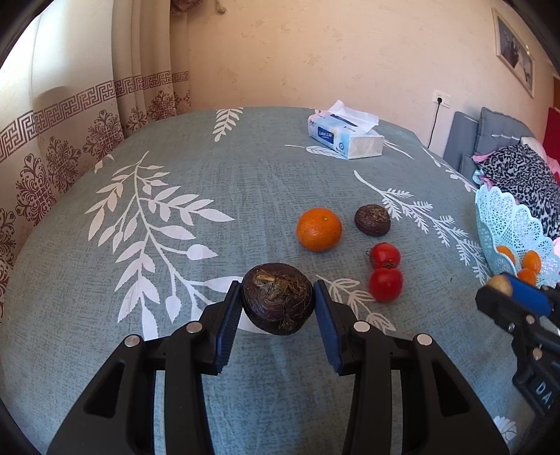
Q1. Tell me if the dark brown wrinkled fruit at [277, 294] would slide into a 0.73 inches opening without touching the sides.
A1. No.

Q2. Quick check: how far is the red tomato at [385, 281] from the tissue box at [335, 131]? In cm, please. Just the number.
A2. 27.8

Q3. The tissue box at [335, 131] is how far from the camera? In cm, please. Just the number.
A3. 33.0

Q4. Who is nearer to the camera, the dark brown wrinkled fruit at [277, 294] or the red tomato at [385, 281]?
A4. dark brown wrinkled fruit

